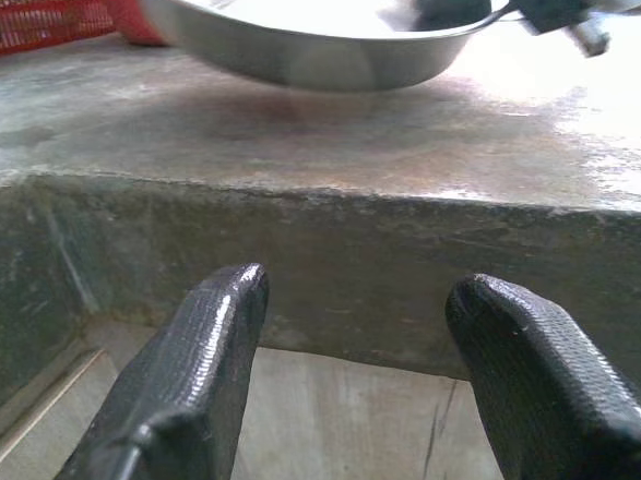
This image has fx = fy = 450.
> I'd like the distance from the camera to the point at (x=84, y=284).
roughly 19.8 cm
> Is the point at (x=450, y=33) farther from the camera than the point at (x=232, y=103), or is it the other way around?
the point at (x=232, y=103)
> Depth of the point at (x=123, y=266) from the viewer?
roughly 18.5 cm
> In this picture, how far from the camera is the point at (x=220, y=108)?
roughly 23.3 cm
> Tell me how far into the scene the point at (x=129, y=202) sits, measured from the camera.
roughly 16.6 cm
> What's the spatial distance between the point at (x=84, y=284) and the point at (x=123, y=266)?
roughly 2.8 cm
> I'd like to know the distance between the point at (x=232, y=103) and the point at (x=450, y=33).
roughly 11.9 cm
